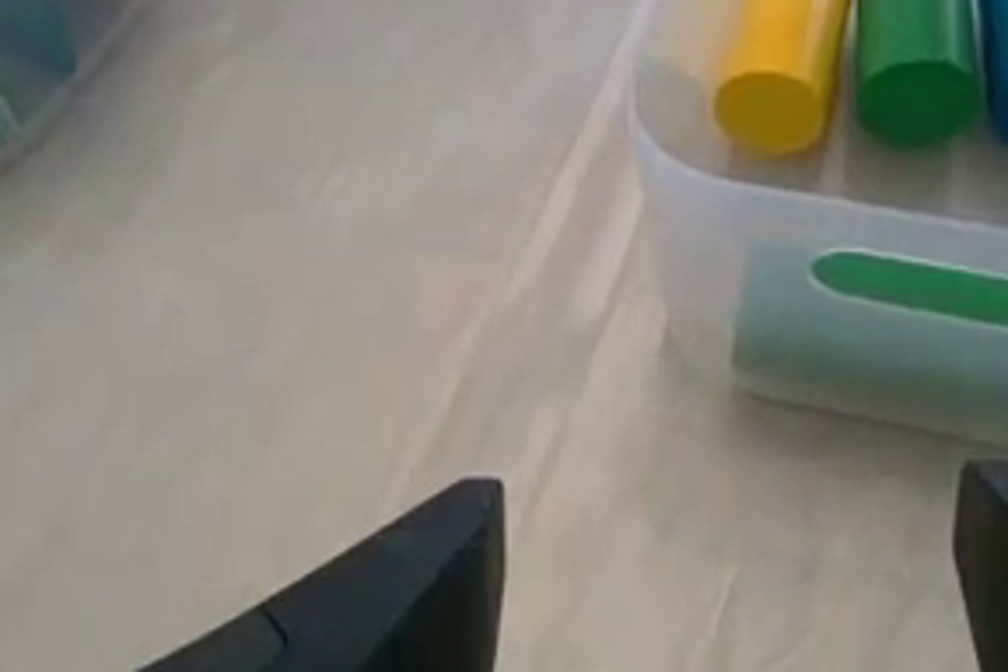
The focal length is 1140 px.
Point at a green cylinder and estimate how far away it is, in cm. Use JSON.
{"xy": [915, 1], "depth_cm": 29.4}
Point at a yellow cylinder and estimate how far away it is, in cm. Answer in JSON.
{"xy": [775, 75], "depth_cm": 28.3}
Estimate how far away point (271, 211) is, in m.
0.308
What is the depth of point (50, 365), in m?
0.283
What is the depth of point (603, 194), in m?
0.306
